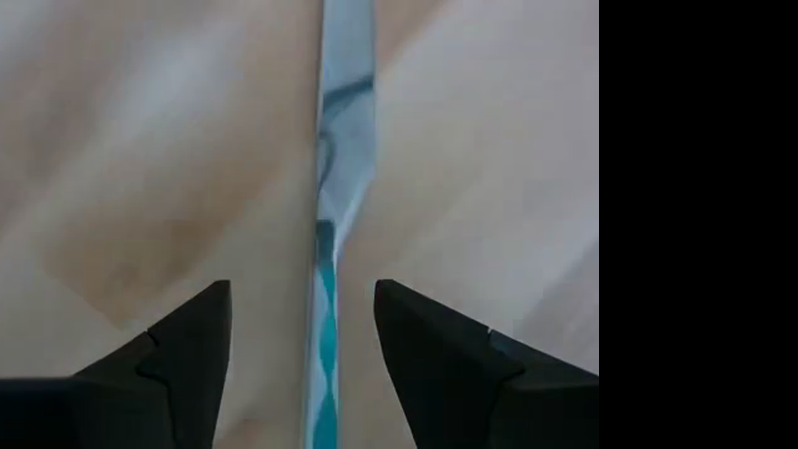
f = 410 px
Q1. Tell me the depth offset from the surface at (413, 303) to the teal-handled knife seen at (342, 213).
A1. ~34 millimetres

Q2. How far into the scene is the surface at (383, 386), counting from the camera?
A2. ~133 millimetres

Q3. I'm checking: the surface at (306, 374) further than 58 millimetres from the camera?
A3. yes

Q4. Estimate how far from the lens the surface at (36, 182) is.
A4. ~107 millimetres

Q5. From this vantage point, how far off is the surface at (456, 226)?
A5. ~132 millimetres

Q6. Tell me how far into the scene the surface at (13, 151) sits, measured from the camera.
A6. ~105 millimetres

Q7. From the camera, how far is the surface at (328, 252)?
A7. ~125 millimetres

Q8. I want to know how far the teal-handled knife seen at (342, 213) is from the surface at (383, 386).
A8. ~58 millimetres

